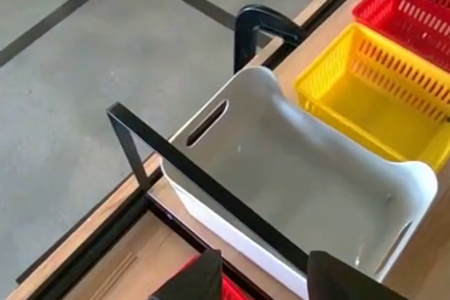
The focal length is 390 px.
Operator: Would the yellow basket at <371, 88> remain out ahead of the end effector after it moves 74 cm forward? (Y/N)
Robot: N.
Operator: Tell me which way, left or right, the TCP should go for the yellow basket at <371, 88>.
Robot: Right.
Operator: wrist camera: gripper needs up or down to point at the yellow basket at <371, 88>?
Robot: Up.
